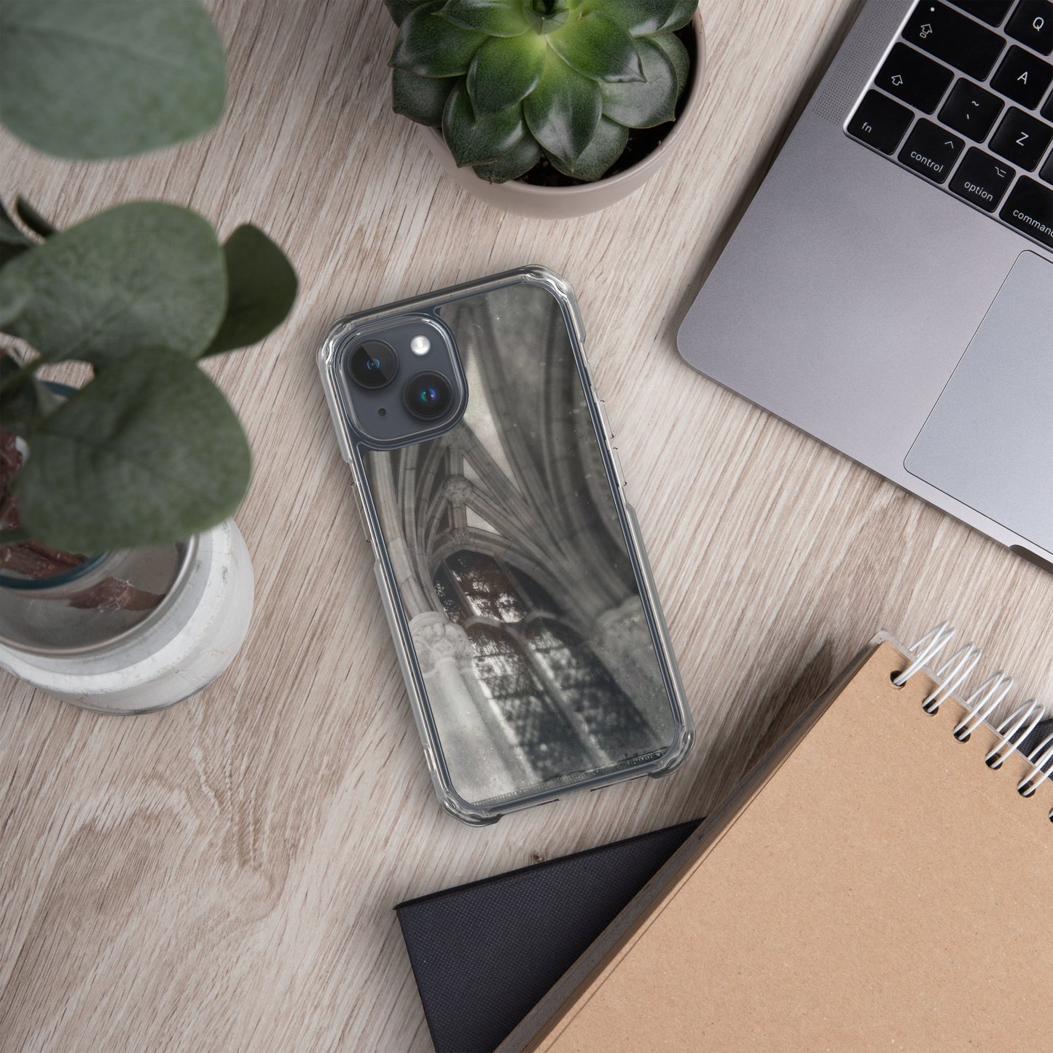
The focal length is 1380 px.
Determine whether the smartphone or the white ceramic pot @ (x=586, y=191) is closer to the camera.
the white ceramic pot
is the smartphone over 4.4 inches wide
no
Give me a length estimate for the smartphone.
about 5.8 inches
How broad is the dual camera module @ (x=401, y=380)?
about 1.4 inches
Please determine how far apart the smartphone @ (x=503, y=544) and the key labeled control @ (x=931, y=151) are.
about 6.5 inches
